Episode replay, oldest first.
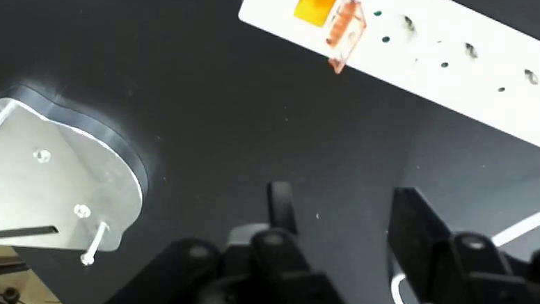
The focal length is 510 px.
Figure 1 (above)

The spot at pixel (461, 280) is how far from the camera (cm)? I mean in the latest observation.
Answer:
about 11.3 cm
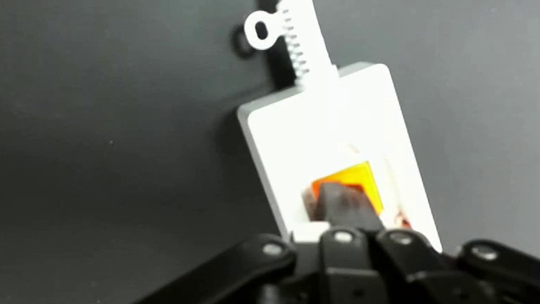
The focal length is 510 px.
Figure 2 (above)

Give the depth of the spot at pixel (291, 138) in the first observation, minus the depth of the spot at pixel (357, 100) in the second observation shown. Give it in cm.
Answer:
22.6 cm
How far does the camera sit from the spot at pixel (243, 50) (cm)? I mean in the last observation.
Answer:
about 19.5 cm
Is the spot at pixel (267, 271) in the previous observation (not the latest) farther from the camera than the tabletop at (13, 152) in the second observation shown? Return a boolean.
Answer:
false
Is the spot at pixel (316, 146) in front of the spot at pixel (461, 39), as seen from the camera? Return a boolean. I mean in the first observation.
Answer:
false
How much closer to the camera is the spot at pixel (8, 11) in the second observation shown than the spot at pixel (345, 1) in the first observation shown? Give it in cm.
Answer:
12.6 cm
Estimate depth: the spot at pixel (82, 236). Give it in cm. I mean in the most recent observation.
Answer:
about 19.5 cm
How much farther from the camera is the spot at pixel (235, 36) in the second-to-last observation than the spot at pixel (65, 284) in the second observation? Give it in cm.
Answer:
16.2 cm
